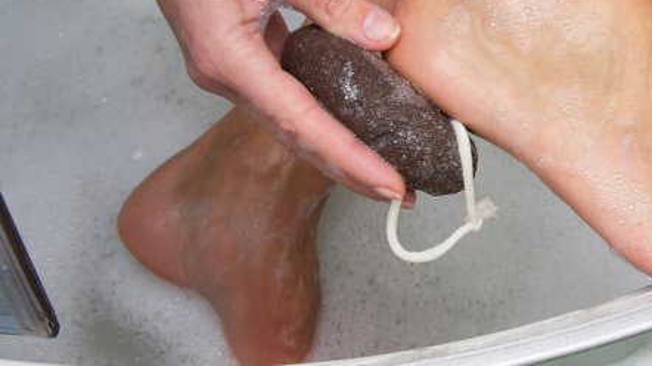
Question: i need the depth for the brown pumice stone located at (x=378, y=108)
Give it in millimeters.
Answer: 652 mm

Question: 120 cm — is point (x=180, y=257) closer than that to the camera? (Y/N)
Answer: Y

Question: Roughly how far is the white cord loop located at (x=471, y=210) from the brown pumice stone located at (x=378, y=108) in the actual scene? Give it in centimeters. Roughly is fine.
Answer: 6 cm

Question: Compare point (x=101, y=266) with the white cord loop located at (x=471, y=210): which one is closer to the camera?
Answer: the white cord loop located at (x=471, y=210)

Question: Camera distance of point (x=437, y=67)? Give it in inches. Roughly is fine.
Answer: 26 in

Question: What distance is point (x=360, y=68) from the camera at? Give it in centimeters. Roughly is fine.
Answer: 65 cm

